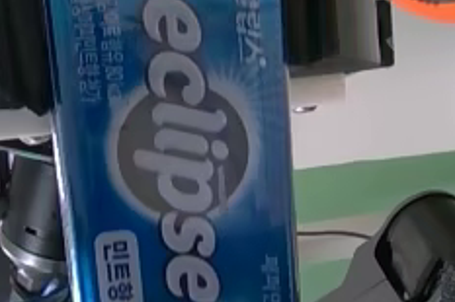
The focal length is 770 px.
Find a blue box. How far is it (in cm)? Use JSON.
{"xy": [174, 154], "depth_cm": 12.4}
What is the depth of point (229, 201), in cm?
12.8
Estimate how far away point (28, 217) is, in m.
0.377
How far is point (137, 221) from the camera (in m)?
0.125
